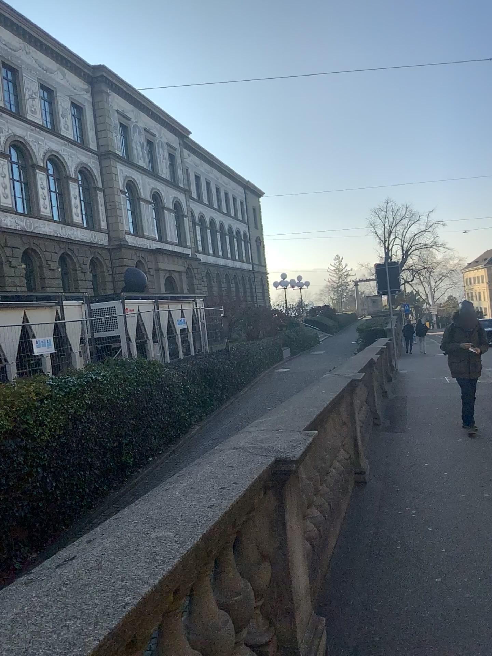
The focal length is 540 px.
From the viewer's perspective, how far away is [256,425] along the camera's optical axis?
2.82m

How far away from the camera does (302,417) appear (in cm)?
319

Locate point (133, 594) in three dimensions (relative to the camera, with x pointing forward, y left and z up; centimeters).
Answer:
(109, 22, -55)

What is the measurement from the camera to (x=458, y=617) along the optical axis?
287cm

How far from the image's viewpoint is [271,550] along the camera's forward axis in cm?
232

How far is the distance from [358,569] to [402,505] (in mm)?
1382

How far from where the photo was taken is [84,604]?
1.04 m

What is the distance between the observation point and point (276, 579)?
2303 millimetres

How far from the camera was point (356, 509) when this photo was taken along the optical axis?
4605 millimetres

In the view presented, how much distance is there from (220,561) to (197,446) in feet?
1.99

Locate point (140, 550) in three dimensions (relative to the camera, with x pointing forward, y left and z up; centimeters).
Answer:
(128, 24, -54)

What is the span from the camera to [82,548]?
1.31 metres

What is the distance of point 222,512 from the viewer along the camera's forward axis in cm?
162

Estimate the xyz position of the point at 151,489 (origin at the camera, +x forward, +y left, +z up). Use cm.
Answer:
(178, 31, -55)
